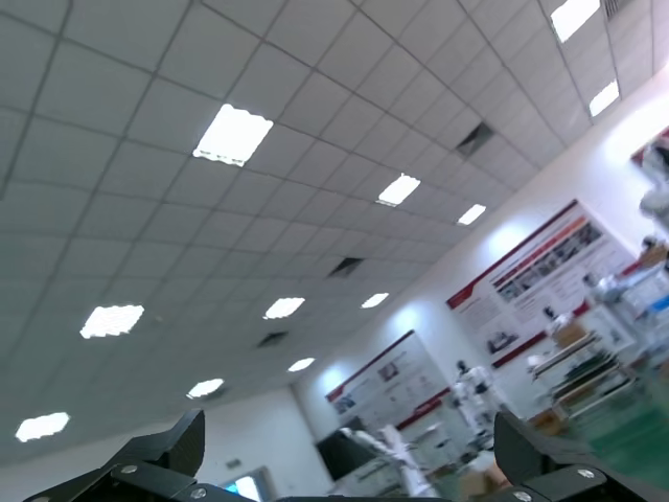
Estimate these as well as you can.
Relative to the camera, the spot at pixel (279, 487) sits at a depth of 6.89 m.
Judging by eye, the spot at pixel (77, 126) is 2.37 m from the camera.
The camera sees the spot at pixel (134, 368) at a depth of 4.92 m.
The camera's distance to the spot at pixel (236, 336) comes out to 5.47 m.
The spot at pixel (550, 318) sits 5.75 m from the camera.
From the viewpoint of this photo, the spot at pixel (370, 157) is 3.85 m away.
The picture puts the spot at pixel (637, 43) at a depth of 4.40 m.
